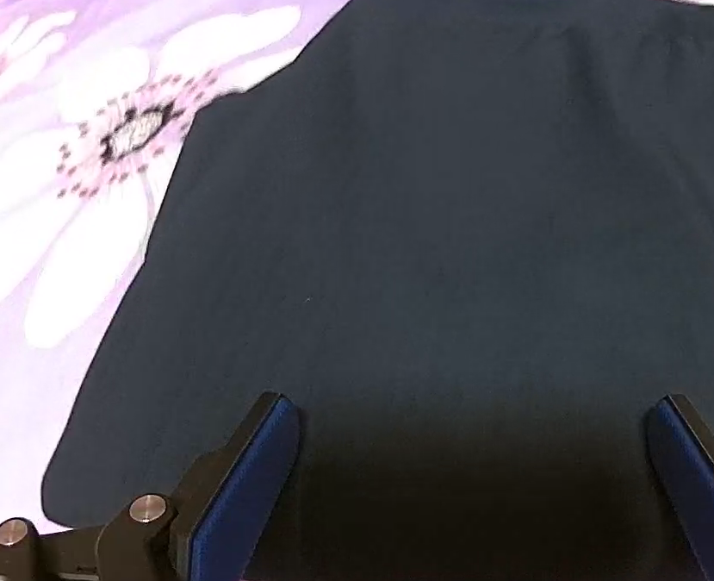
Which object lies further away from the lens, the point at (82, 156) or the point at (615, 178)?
The point at (82, 156).
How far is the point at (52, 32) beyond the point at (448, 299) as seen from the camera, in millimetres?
235 mm.
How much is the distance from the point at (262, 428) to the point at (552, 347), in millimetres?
76 mm.
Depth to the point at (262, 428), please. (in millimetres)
109 mm.
